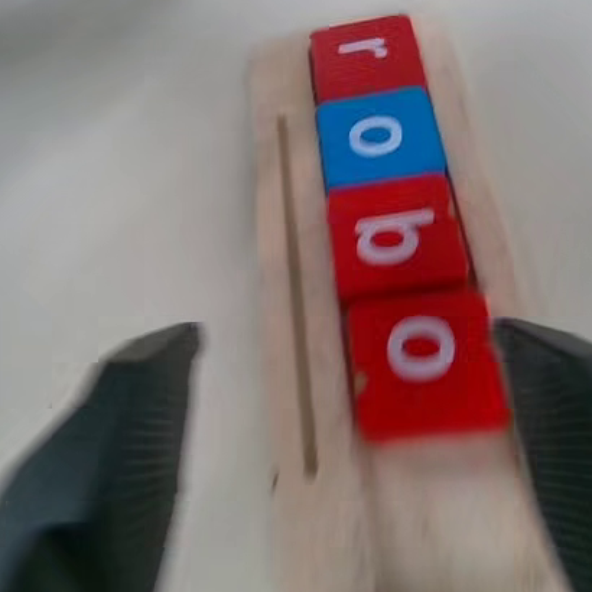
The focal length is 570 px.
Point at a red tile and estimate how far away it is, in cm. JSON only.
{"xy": [363, 58], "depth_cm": 16.2}
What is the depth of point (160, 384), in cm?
7.8
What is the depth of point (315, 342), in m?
0.129
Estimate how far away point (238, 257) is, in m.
0.153
